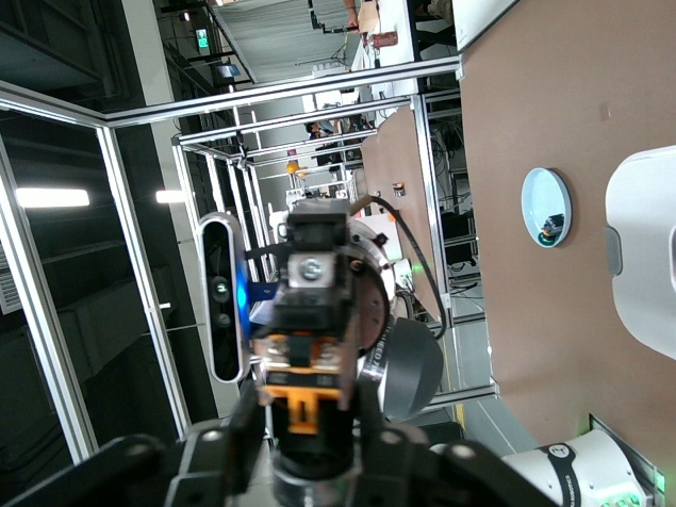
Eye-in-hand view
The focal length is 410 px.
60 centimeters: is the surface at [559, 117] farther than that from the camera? Yes
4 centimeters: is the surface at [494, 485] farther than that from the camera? Yes
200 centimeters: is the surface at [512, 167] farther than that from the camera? No
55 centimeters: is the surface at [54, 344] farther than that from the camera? Yes
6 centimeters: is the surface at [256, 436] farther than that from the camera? Yes
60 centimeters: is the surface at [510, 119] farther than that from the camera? Yes
